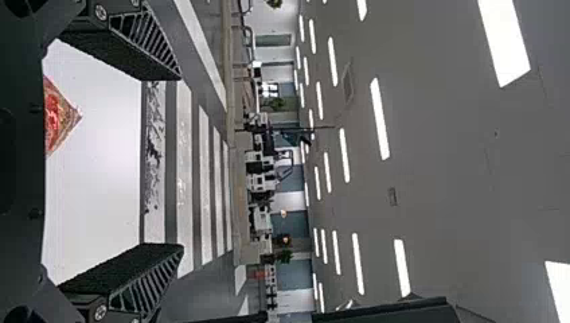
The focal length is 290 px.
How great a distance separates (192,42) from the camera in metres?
4.091

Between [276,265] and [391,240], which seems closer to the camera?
[391,240]

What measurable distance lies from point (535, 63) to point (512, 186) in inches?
32.42

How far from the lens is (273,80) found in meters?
12.537

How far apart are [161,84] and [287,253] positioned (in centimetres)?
1124.5

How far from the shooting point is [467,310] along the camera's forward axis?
2.659m

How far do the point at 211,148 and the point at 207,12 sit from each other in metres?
2.492

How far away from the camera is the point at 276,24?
36.160 feet

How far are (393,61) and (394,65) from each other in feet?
0.221

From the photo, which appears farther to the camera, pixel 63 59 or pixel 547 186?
pixel 547 186

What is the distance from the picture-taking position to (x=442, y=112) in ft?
9.314

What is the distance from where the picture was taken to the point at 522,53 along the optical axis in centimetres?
188.5

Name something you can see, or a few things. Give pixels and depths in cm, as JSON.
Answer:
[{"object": "orange-red bag", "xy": [61, 120], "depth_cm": 32.7}]

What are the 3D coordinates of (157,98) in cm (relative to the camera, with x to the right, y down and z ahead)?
(-121.6, -56.7, 268.8)

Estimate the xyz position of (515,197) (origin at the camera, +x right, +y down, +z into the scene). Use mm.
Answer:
(1590, 260, 2035)

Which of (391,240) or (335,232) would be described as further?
(335,232)

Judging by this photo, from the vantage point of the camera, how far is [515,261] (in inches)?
81.78

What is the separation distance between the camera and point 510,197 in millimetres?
2081
